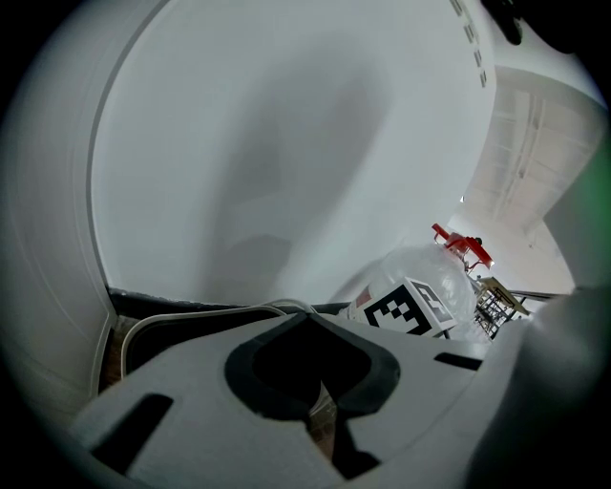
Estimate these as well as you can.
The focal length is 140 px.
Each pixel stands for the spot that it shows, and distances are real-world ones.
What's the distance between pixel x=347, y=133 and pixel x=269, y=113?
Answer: About 121 millimetres.
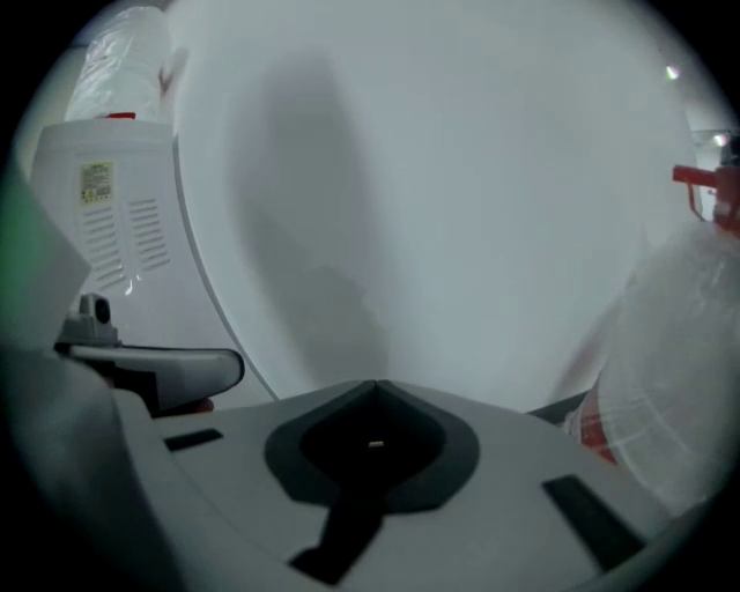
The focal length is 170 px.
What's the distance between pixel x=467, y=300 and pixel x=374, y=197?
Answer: About 152 millimetres.
